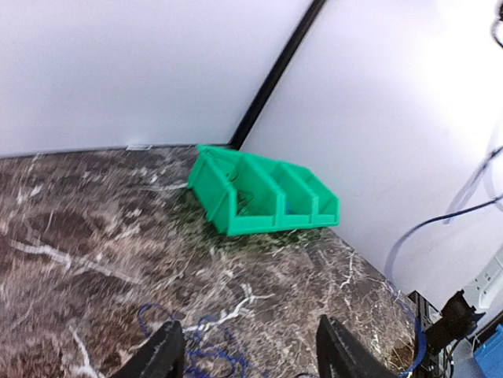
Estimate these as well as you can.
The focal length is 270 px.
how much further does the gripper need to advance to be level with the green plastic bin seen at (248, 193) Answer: Close to 0.424 m.
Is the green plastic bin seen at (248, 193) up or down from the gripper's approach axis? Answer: The gripper should go down.
